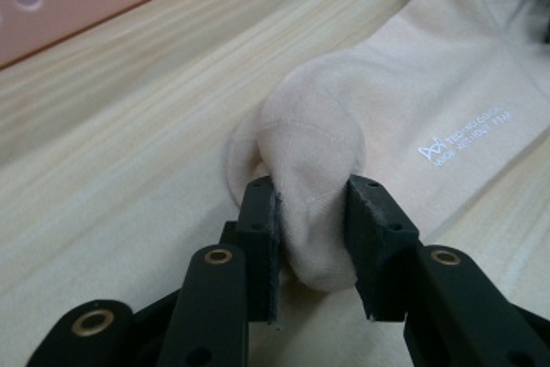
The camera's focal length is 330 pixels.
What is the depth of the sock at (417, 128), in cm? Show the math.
Real size ~ 7.9 cm
Opposite edges: (353, 47), (473, 197)
Size in the image = sqrt((473 - 353)**2 + (197 - 47)**2) = 192 px
Distance from the camera = focal length * real size / size in the image = 330 * 7.9 / 192 = 13.6 cm
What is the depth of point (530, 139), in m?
0.132
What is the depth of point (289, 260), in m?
0.092
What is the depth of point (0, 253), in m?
0.104
